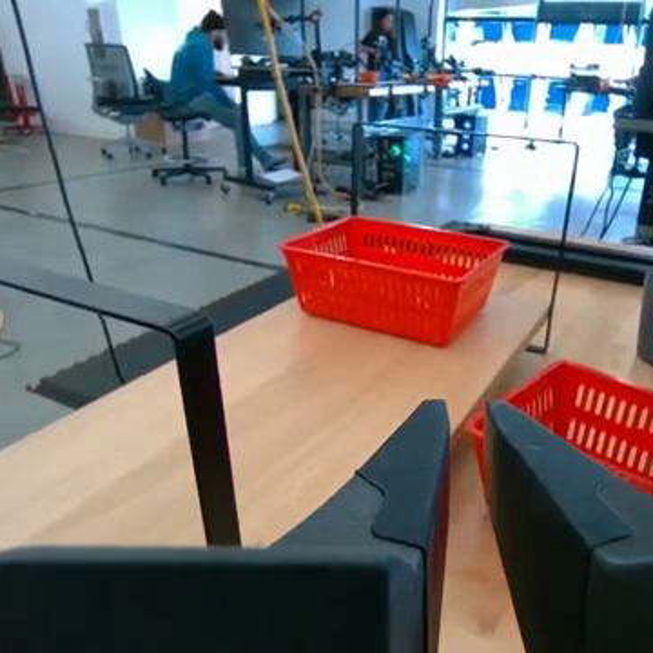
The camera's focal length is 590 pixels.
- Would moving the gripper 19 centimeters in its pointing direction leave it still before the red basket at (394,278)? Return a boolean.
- true
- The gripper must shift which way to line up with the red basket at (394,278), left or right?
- left
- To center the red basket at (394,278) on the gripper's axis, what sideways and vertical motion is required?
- 2.2 centimeters left; 5.1 centimeters down
